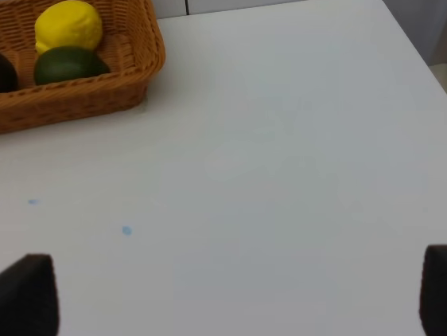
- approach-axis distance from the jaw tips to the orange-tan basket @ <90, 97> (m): 0.373
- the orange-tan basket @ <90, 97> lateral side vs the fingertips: left
